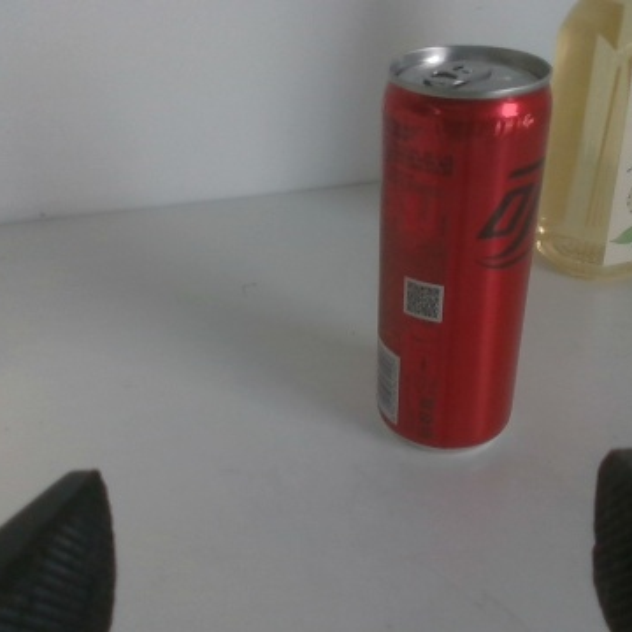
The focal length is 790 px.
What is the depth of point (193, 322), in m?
0.43
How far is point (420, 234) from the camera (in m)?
0.28
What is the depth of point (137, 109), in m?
0.52
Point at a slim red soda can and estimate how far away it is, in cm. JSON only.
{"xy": [466, 104], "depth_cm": 24.6}
